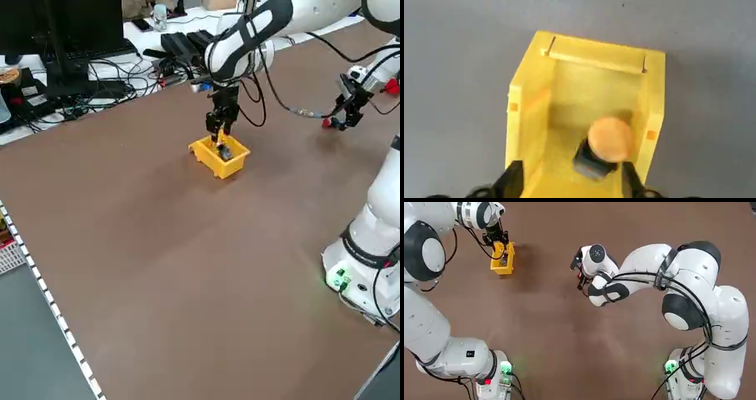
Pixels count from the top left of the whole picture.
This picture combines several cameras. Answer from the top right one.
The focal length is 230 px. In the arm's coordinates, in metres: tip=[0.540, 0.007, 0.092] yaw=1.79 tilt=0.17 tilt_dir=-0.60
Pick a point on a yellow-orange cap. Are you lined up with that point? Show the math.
Yellow-orange cap: at (607, 142)
Going straight down, the gripper lands at: (589, 124)
Offset right in the image ≈ 0.021 m
Offset up in the image ≈ -0.002 m
Image right, in the arm's axes = (cos(yaw), sin(yaw)) = (cos(1.79), sin(1.79)) = (-0.217, 0.976)
Image up, in the arm's axes = (-sin(yaw), cos(yaw)) = (-0.976, -0.217)
Move = offset right * image right + offset up * image up = 0.021 * (-0.217, 0.976) + (-0.002) * (-0.976, -0.217) = (-0.003, 0.021) m
Goal = tip + move = (0.540, 0.007) + (-0.003, 0.021) = (0.537, 0.028) m
Length of the move = sqrt((-0.003)^2 + 0.021^2) = 0.021 m
Lined up (within 0.02 m)? 0.021 >= 0.02, so no
